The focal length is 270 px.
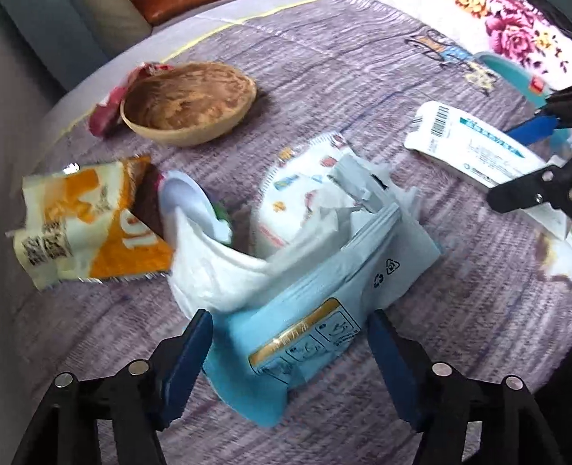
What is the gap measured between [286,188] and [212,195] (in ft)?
0.16

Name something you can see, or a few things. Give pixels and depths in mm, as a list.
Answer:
- blue wrapper (296,336): 103 mm

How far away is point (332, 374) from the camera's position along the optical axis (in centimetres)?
12.1

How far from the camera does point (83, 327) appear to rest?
0.14 m

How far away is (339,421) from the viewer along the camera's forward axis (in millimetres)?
111

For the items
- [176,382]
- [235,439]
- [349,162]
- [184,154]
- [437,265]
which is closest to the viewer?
[176,382]

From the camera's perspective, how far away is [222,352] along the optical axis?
11.6cm

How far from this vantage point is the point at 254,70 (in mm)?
227

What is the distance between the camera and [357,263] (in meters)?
0.10

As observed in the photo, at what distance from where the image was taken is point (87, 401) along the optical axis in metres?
0.06

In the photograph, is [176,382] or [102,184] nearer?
[176,382]

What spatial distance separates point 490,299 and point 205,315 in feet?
0.51

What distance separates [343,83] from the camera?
0.678 ft

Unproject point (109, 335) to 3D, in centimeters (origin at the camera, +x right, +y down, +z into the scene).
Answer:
(-11.3, 6.4, 13.9)

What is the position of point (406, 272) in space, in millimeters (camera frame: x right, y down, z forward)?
(58, 19, 123)

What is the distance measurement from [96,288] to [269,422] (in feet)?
0.46

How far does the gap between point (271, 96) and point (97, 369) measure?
0.791ft
